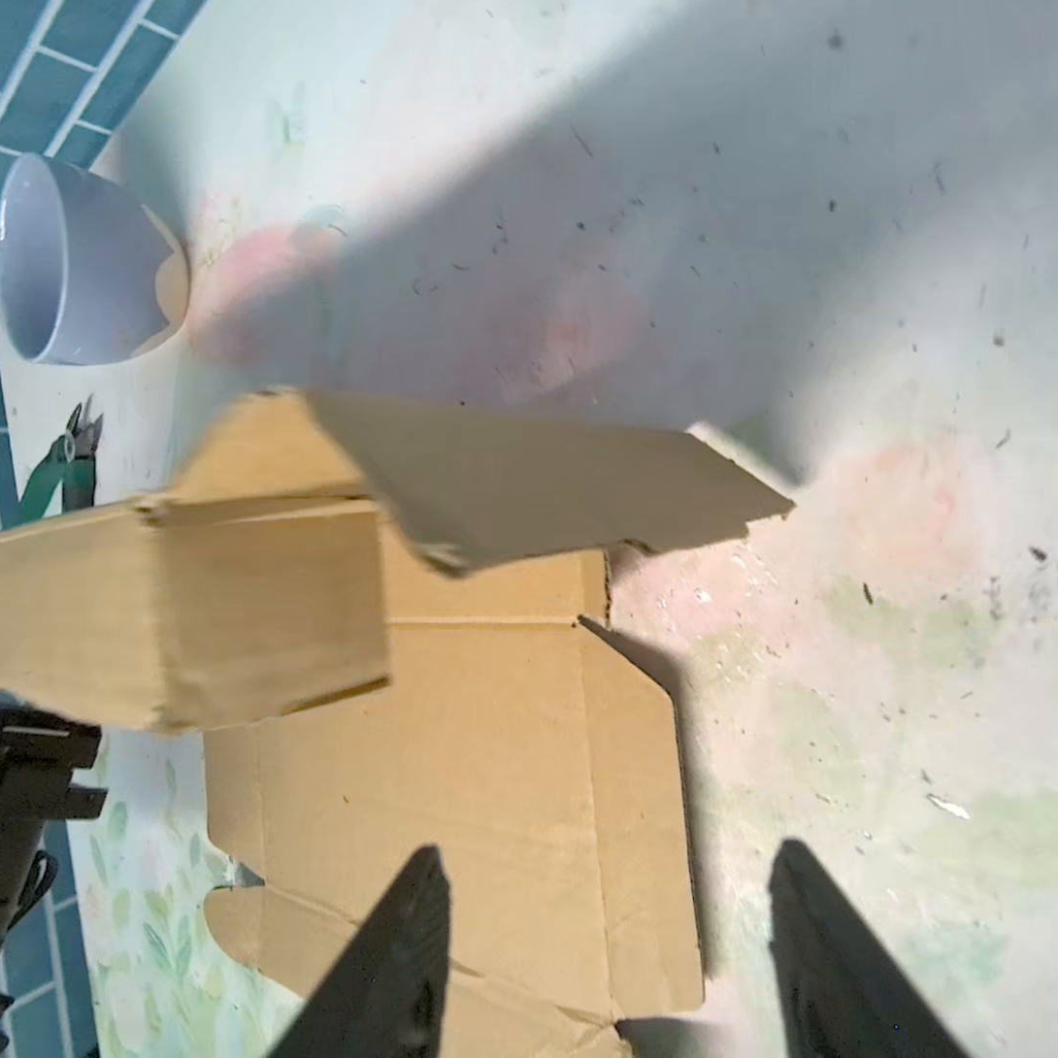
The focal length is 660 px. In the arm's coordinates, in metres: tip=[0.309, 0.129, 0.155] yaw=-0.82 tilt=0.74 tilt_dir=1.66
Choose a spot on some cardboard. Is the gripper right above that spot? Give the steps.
Cardboard: pixel (187, 607)
Spot straight below the gripper: (864, 648)
Error right in the image ≈ -0.099 m
Error up in the image ≈ 0.028 m
Image right, in the arm's axes = (cos(yaw), sin(yaw)) = (cos(-0.82), sin(-0.82)) = (0.682, -0.731)
Image up, in the arm's axes = (-sin(yaw), cos(yaw)) = (0.731, 0.682)
Move = error right × image right + error up × image up = -0.099 × (0.682, -0.731) + 0.028 × (0.731, 0.682) = (-0.047, 0.091) m
Goal = tip + move = (0.309, 0.129) + (-0.047, 0.091) = (0.262, 0.220) m
Length of the move = √((-0.047)² + 0.091²) = 0.102 m
Lined up (within 0.02 m)? 0.102 ≥ 0.02, so no
